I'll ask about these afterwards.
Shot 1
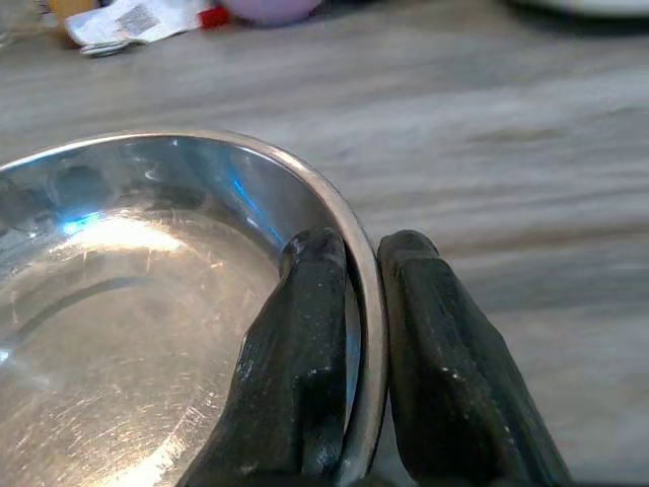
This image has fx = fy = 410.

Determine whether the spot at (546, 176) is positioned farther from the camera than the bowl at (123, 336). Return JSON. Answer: {"value": true}
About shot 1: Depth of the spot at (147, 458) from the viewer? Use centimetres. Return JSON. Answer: {"value_cm": 10.5}
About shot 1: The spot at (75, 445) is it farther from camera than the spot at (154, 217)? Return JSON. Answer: {"value": false}
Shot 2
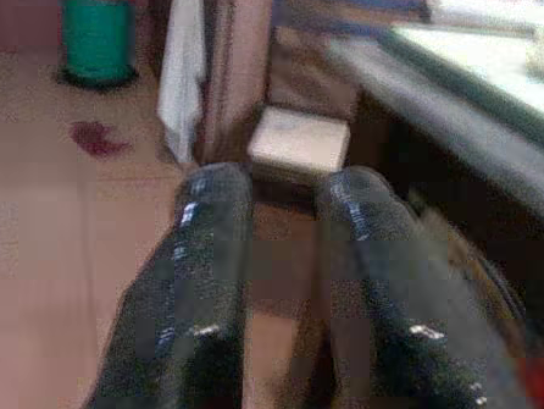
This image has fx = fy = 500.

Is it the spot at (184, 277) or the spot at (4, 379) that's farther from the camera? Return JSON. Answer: {"value": "spot at (4, 379)"}
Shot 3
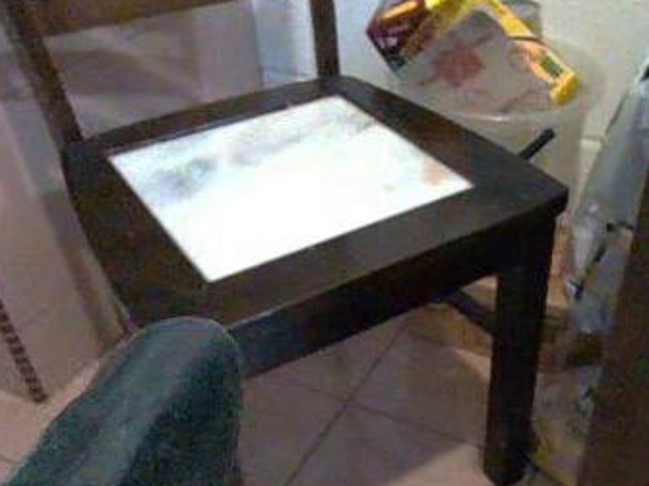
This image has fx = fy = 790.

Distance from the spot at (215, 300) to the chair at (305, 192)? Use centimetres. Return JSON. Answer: {"value_cm": 16.9}
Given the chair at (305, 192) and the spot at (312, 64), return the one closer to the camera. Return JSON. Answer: {"value": "chair at (305, 192)"}
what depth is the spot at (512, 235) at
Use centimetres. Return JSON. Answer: {"value_cm": 69.5}
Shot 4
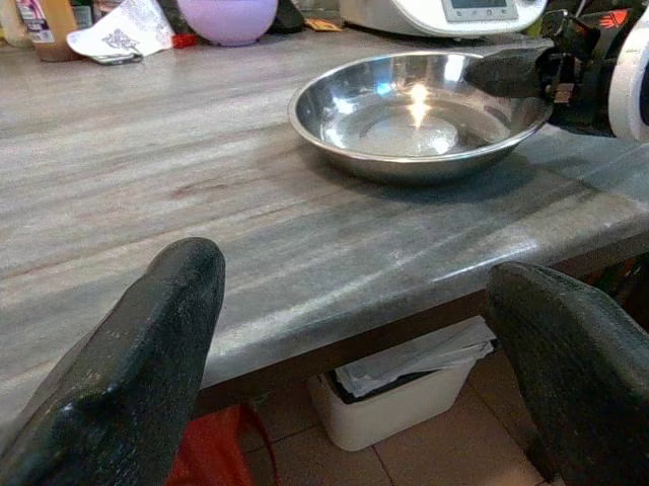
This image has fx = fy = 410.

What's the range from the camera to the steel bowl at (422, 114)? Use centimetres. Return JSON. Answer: {"value_cm": 29.4}
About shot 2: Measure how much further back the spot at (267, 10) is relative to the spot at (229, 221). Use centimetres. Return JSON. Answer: {"value_cm": 110.0}
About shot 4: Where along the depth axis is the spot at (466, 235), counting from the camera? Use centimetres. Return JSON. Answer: {"value_cm": 19.8}
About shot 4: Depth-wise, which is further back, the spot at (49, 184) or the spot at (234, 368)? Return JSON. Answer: {"value": "spot at (49, 184)"}
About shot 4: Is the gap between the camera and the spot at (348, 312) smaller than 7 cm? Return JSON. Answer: {"value": false}
